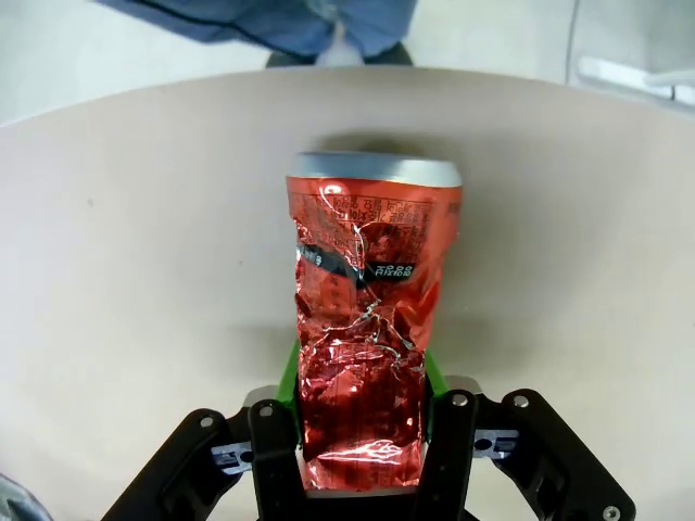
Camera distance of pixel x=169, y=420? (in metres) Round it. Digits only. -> 0.18
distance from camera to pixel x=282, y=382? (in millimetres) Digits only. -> 121
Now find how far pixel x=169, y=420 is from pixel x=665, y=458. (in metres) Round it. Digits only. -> 0.29
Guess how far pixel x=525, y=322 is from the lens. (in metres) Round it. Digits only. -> 0.15
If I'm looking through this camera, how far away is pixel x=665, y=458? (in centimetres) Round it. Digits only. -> 16
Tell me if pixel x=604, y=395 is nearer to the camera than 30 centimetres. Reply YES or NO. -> YES.
